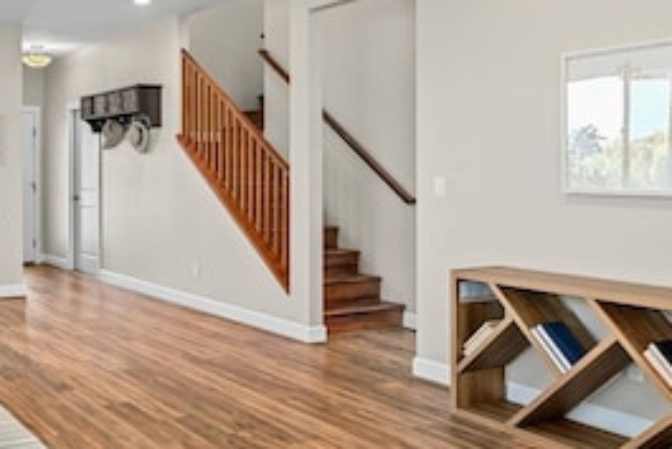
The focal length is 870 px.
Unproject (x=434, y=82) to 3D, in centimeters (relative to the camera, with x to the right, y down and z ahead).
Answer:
(55, -82, 523)

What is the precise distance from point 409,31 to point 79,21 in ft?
10.6

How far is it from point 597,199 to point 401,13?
3.03 m

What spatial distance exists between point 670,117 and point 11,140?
6.05m

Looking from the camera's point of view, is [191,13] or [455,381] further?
[191,13]

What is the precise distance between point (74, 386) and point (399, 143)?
339cm

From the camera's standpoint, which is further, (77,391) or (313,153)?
(313,153)

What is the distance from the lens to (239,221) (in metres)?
7.14

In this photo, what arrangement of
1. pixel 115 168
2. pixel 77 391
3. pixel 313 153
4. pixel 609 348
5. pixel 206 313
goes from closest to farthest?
pixel 609 348 → pixel 77 391 → pixel 313 153 → pixel 206 313 → pixel 115 168

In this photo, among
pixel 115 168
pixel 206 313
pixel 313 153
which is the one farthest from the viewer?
pixel 115 168

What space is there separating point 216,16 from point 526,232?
4893mm

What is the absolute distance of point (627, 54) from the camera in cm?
419

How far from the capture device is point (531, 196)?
468 cm

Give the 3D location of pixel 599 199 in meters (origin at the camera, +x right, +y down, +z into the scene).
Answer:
(1.21, -0.12, 4.35)

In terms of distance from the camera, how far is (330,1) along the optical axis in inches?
235

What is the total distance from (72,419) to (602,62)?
120 inches

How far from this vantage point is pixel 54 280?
9.57m

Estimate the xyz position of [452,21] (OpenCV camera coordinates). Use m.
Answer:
(0.63, -1.14, 5.09)

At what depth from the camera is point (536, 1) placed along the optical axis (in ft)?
15.2

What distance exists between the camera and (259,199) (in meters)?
7.01

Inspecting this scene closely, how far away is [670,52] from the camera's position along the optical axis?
4.03m

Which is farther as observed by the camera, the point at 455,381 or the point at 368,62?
the point at 368,62

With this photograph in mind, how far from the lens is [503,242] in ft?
15.9
